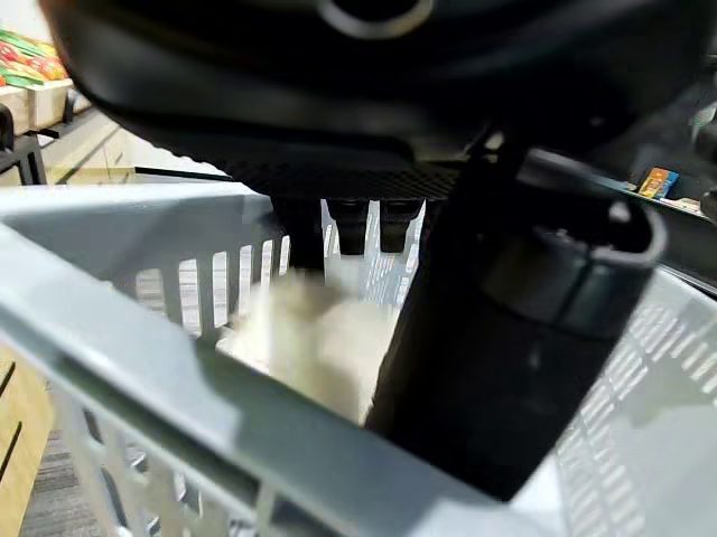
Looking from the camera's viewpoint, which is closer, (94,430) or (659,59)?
(659,59)

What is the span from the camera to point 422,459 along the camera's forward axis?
6.3cm

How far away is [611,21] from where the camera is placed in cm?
3.7

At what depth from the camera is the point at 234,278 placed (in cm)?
18.8

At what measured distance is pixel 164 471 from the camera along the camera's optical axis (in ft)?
0.296

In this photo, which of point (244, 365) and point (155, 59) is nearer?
point (155, 59)

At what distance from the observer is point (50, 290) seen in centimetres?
6.8

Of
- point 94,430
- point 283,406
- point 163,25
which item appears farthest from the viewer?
point 94,430

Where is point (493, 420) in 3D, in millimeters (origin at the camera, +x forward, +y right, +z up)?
(54, 18, -21)

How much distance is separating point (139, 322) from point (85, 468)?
75 millimetres

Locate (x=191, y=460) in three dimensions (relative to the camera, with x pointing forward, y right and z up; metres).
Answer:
(0.061, -0.033, -0.032)

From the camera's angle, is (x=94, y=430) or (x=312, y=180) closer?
(x=312, y=180)

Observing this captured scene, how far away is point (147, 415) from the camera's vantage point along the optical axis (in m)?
0.062

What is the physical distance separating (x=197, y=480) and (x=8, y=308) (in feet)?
0.160

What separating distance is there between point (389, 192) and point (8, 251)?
0.283 ft

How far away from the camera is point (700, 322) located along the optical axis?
0.709ft

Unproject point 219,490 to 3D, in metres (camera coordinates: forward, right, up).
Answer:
(0.062, -0.029, -0.037)

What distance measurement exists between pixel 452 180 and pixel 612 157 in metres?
0.026

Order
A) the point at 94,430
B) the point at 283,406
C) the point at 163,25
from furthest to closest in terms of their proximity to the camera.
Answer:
the point at 94,430 → the point at 283,406 → the point at 163,25

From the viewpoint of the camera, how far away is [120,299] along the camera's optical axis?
72 mm

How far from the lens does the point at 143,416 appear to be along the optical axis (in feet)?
0.205

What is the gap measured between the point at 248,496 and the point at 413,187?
67mm
